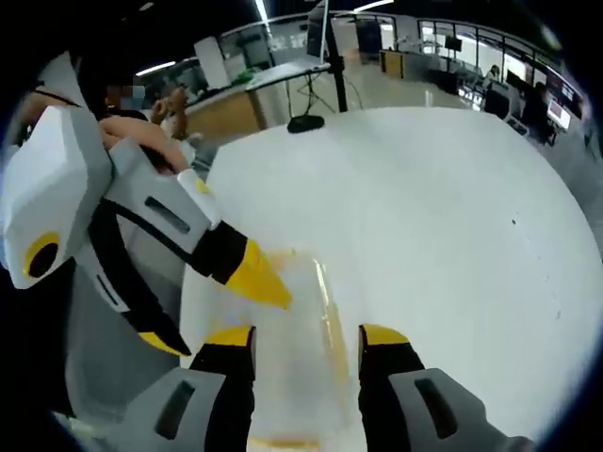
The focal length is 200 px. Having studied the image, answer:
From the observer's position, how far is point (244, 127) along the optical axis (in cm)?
164.5

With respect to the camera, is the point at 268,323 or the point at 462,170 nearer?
the point at 268,323

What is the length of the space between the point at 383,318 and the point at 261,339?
14.8 centimetres

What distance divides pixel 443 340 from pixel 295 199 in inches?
12.09

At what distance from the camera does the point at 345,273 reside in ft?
0.80

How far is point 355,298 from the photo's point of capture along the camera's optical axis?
22.4 centimetres

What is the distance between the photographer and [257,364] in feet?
0.64

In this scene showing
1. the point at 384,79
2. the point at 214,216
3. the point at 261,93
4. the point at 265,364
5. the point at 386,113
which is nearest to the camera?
the point at 214,216

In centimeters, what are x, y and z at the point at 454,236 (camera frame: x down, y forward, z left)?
(0.7, 23.6, -22.2)

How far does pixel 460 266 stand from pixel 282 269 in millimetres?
249

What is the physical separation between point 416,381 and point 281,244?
256 millimetres

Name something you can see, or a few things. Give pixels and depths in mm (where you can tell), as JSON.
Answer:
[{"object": "person", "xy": [141, 127]}, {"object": "container", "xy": [301, 377], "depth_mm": 180}]

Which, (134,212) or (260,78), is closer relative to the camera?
(134,212)

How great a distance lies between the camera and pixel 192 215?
0.254ft

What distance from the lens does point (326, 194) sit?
330 mm

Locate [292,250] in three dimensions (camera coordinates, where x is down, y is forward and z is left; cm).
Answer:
(2.5, 28.0, 1.7)

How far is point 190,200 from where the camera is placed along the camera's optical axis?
7.6cm

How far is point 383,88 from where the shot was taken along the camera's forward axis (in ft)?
8.91
